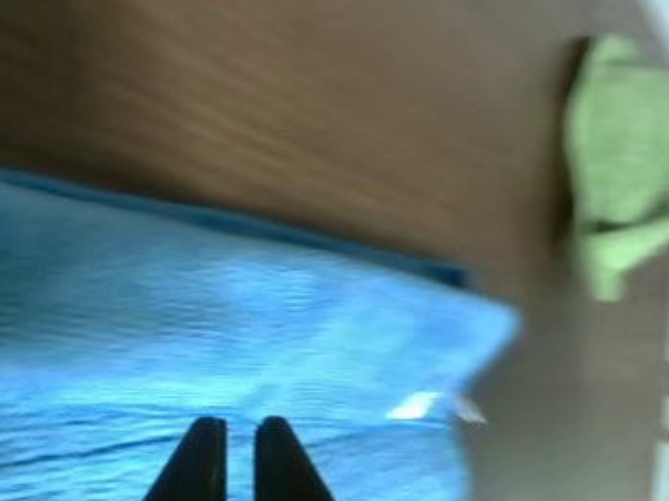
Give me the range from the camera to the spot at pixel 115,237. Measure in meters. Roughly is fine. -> Roughly 0.14 meters.
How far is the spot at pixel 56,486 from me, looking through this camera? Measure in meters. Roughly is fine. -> Roughly 0.14 meters.
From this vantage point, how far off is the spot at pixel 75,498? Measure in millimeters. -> Roughly 149 millimeters.
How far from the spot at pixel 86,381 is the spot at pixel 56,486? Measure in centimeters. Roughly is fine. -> Roughly 3 centimeters.
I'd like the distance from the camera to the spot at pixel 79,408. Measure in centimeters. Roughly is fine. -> Roughly 15 centimeters.
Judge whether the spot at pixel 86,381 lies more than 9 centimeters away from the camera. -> Yes.
